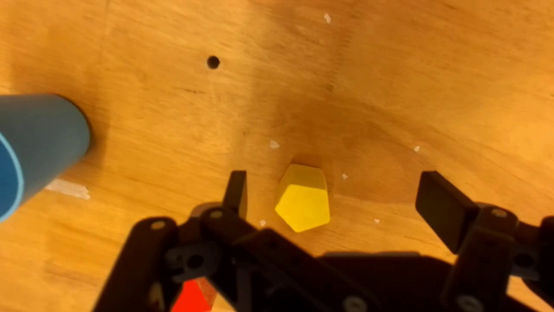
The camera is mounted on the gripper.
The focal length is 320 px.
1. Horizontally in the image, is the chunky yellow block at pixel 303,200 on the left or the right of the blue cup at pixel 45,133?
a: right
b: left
a
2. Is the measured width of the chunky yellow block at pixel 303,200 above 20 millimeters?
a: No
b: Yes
b
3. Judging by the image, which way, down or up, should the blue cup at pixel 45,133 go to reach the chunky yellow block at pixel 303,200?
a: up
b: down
b
